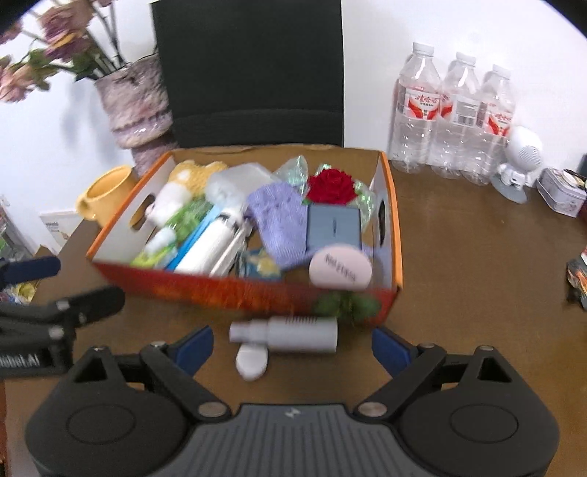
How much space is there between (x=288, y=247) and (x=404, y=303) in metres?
0.137

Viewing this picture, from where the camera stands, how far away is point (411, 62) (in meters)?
0.290

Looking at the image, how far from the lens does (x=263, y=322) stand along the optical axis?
0.240 m

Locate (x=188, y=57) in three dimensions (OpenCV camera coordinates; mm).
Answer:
(-139, -271, 262)

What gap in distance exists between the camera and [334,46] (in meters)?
0.232

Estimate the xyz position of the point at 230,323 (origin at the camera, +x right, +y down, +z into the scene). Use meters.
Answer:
(-0.063, 0.059, 0.264)

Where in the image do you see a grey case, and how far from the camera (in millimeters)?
(332, 228), 277 millimeters

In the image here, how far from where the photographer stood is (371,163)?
0.344 meters

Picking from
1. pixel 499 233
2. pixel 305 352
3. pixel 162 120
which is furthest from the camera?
pixel 162 120

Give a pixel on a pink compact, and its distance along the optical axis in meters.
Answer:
(339,270), 0.233 meters

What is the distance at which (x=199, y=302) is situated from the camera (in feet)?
0.882

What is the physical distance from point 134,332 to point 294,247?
8.09 inches

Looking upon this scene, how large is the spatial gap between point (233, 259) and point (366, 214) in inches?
6.34

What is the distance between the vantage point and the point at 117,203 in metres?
0.341

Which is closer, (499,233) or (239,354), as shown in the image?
(239,354)

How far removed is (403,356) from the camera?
0.332 ft

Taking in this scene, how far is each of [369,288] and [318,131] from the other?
23.4cm

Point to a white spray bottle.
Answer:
(290, 334)

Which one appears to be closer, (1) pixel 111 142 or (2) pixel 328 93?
(2) pixel 328 93

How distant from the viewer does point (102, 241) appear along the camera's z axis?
10.50 inches
